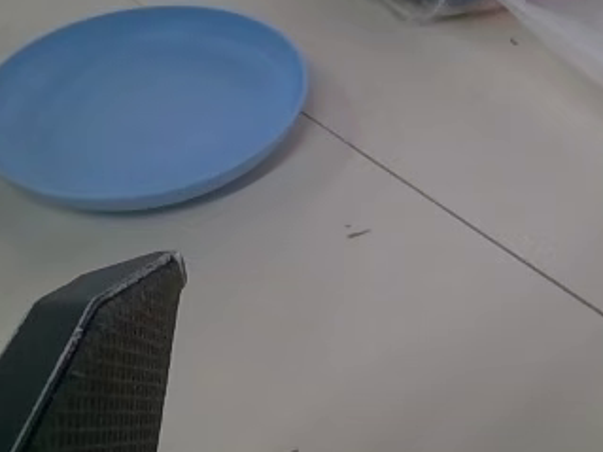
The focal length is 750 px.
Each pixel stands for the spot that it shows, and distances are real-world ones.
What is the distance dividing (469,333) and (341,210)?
3.78 inches

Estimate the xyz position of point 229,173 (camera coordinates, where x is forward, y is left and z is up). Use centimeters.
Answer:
(38.2, 3.6, 2.7)

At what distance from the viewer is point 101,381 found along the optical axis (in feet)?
0.241

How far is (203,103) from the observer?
17.67 inches

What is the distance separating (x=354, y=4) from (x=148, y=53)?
0.157 metres

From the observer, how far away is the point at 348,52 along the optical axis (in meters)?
0.496

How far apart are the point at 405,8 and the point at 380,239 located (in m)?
0.237

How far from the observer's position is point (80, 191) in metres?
0.390

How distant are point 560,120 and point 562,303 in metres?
0.143

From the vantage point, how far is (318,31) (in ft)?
1.705

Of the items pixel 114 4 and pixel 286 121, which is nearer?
pixel 286 121

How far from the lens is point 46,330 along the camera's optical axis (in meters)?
0.073

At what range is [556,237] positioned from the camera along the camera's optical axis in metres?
0.364

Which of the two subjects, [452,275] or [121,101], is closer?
[452,275]

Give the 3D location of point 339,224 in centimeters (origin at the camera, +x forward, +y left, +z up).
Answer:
(37.5, -2.0, 0.1)

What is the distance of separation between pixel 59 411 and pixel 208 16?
46.2 centimetres

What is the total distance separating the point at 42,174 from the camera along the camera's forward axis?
0.401 metres

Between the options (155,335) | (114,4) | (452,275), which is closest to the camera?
(155,335)

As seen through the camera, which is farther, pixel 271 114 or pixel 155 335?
pixel 271 114

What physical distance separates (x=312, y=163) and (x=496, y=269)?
0.386ft

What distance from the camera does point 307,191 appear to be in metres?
0.394

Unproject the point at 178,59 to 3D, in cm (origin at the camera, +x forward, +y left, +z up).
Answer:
(48.4, 7.8, 10.7)

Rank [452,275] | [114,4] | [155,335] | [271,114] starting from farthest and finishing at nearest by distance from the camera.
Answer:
1. [114,4]
2. [271,114]
3. [452,275]
4. [155,335]
